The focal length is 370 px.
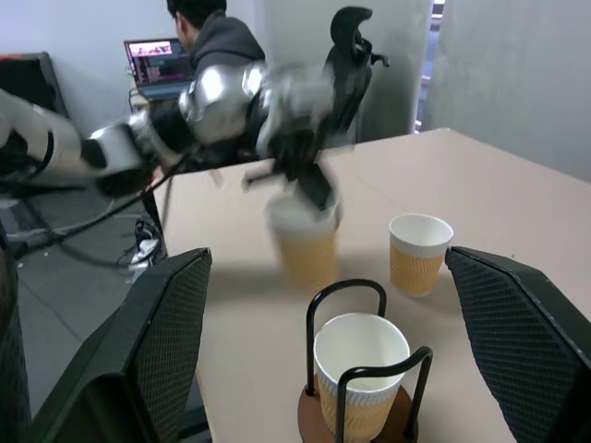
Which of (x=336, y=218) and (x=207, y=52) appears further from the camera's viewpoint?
(x=207, y=52)

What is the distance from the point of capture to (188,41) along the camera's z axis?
128.1 cm

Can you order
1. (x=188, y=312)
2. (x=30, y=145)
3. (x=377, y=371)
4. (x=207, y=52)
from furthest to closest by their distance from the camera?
(x=207, y=52) → (x=30, y=145) → (x=377, y=371) → (x=188, y=312)

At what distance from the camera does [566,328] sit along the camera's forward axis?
0.063 m

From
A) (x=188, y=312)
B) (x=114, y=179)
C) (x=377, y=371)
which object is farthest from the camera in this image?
(x=114, y=179)

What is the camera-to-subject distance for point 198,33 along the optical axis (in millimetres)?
1231

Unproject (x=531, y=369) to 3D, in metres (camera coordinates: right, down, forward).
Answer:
(0.045, 0.028, 0.068)

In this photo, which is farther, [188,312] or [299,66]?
[299,66]

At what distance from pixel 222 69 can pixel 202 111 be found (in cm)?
4.6

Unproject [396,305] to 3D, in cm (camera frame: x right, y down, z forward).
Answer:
(12.3, 9.6, 42.8)

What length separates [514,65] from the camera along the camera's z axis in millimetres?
1000

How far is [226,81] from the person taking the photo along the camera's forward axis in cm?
36.1

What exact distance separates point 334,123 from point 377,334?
192 millimetres

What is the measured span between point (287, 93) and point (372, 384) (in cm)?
24.2

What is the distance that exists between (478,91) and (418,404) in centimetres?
113.3

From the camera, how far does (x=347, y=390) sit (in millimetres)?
242

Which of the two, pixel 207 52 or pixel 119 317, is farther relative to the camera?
pixel 207 52

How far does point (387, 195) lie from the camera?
2.223 feet

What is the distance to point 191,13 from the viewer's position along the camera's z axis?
1198mm

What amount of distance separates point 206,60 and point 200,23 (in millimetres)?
202

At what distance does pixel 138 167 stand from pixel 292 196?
0.177 metres

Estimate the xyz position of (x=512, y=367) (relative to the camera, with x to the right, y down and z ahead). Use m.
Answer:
(0.045, 0.029, 0.074)

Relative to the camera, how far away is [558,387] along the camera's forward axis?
0.062m
